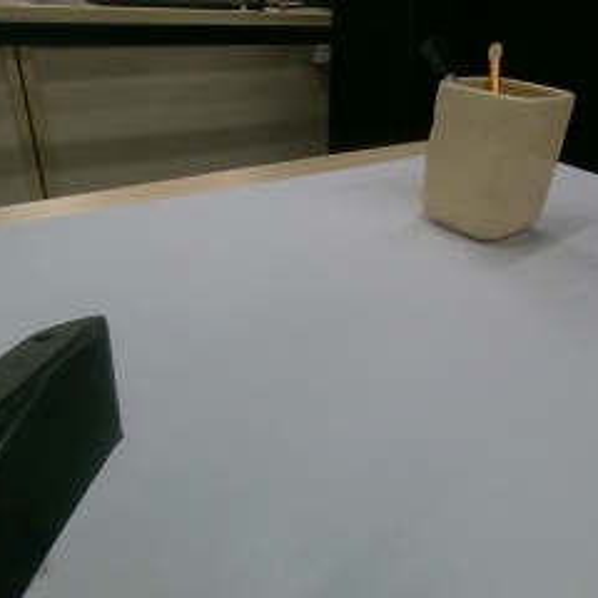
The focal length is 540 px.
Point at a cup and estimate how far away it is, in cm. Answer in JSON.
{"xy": [494, 155], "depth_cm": 38.9}
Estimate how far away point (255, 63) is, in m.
1.666
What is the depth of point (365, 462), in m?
0.224
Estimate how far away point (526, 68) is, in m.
1.113
